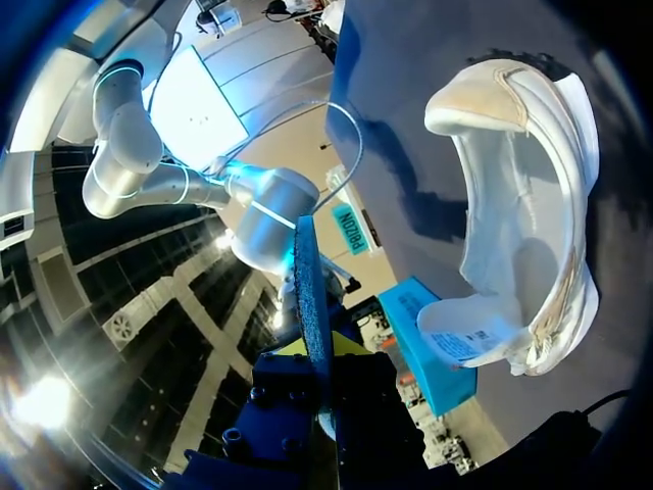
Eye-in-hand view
> Not the pixel distance, the real one: how far is the spot at (181, 376) from the spot at (153, 306) in feet?
5.2
> How far is the spot at (170, 311) from me, looking through this camera in feet?
12.4
> Could you estimate how far the spot at (338, 233) is from the camera in feet?
7.9
